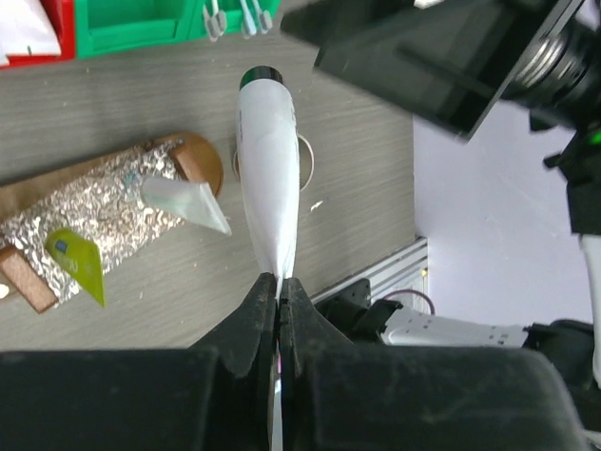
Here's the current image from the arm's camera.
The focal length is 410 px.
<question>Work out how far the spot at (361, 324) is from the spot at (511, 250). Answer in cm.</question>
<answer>roughly 35.6 cm</answer>
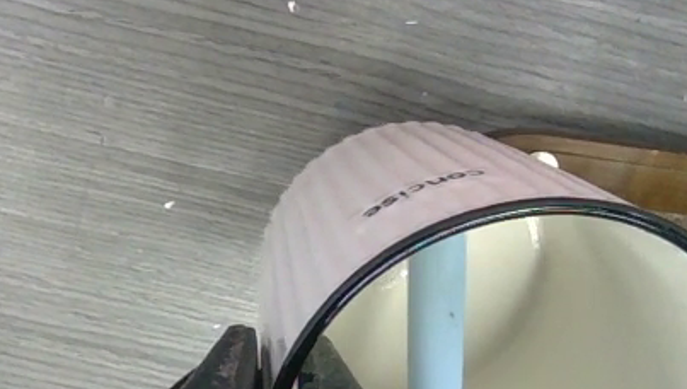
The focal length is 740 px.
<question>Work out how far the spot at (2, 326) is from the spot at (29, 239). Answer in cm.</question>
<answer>roughly 3.4 cm</answer>
